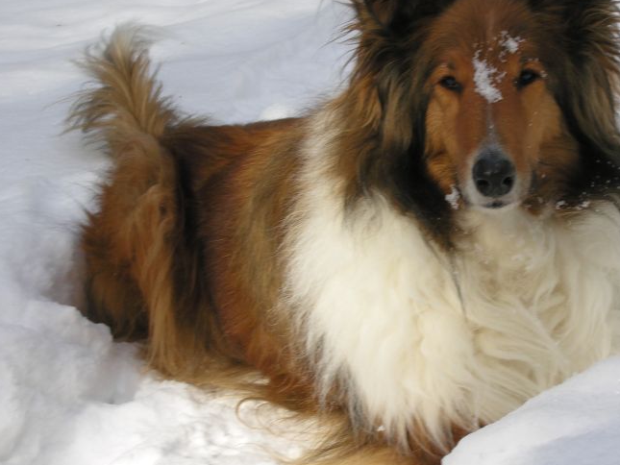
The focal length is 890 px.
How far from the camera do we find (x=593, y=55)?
109 inches

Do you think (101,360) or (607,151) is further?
(101,360)

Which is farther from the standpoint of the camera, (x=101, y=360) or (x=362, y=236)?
(x=101, y=360)

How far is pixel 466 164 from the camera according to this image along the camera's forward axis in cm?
253

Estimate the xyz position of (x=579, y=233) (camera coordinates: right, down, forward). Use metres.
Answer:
(0.84, 0.01, 2.73)

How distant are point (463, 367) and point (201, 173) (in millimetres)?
1565

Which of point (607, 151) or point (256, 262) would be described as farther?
point (256, 262)

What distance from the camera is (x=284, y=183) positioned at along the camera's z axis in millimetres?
3239

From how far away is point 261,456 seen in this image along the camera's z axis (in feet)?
9.50

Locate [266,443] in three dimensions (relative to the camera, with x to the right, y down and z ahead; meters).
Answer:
(-0.14, 0.70, 3.00)

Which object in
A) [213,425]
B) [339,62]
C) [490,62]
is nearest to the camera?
[490,62]

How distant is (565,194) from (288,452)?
123cm

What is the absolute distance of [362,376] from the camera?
2.86 metres

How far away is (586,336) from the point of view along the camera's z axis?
2.76 m

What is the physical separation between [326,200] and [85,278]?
1.21m

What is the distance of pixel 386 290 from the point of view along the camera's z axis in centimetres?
277

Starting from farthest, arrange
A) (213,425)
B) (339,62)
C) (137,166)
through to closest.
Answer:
(339,62) > (137,166) > (213,425)

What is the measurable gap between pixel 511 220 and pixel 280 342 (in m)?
1.06

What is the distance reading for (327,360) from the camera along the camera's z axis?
9.81ft

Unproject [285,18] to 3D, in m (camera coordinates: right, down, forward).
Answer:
(-0.17, -1.42, 5.90)

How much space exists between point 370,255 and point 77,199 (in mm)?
1643

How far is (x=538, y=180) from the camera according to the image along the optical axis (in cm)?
266

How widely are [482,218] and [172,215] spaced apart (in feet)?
4.73
